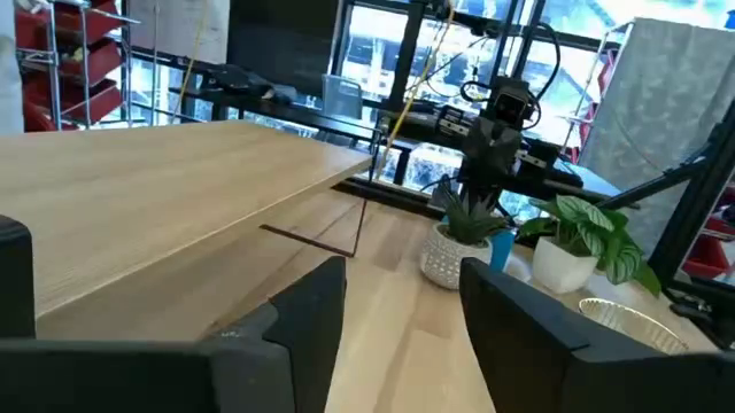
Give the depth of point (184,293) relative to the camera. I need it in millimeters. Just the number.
351
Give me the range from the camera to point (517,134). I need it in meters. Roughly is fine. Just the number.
0.51
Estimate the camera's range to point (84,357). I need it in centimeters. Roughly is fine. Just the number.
3
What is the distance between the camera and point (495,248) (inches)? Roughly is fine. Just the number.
21
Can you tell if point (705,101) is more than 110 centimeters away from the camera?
Yep
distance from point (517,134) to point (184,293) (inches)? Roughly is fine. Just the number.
18
